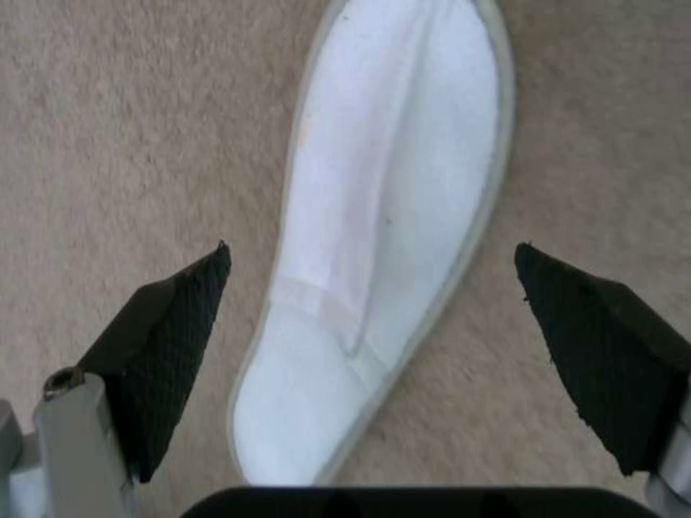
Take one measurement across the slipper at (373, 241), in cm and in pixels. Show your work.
True size ≈ 10.4 cm
Opposite edges: (281, 221), (468, 263)
Apparent size = √((468 − 281)² + (263 − 221)²) = 192 px
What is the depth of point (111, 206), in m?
0.259
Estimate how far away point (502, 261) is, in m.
0.161
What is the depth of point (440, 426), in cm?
19.0
